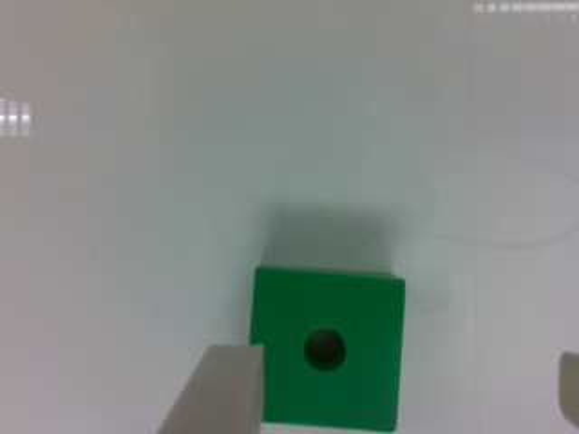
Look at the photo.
Along the viewing direction, how far away is the spot at (313, 145)?
Options: 1.021 meters | 0.502 meters | 0.246 meters
0.246 meters
Work out how far the spot at (58, 120) is from the camera's viewpoint.
Options: 0.166 meters | 0.365 meters | 0.543 meters | 0.246 meters
0.246 meters
What's the range from the camera to the spot at (453, 281)?
Options: 0.367 meters | 0.816 meters | 0.246 meters | 0.547 meters
0.246 meters
Give me the range from the camera to the spot at (489, 131).
Options: 0.247 meters | 0.125 meters
0.247 meters
What's the distance to the spot at (219, 243) from the camera position?
Options: 0.749 meters | 0.429 meters | 0.246 meters | 1.308 meters
0.246 meters
